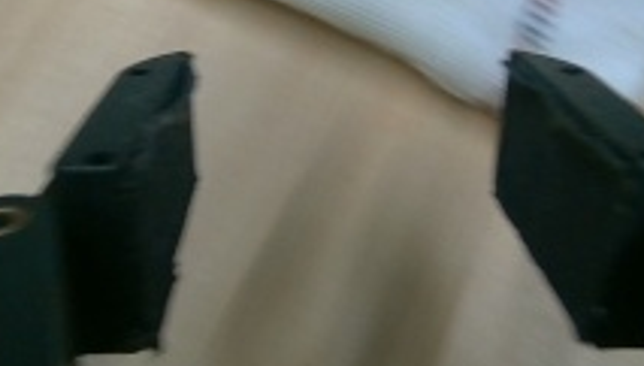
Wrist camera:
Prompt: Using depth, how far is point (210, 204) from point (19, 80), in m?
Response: 0.051 metres.

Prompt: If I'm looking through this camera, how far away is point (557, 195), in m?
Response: 0.090 metres.

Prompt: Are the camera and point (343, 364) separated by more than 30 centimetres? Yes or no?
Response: No.

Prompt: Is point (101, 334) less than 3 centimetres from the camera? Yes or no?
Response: No.

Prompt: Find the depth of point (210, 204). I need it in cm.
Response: 13.1 centimetres.

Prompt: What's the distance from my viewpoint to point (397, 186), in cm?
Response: 13.4 centimetres.

